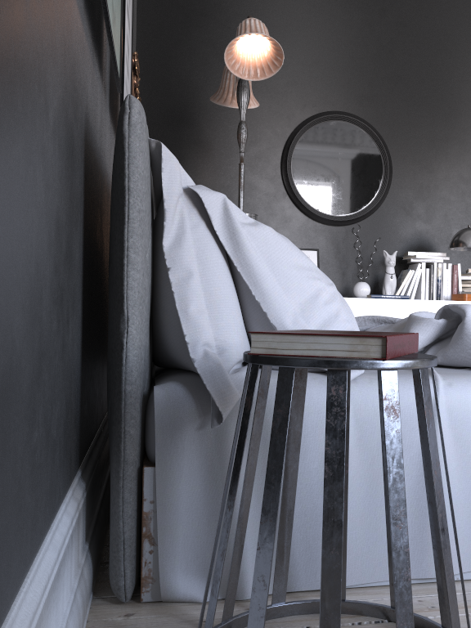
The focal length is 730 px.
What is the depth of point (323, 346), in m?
1.506
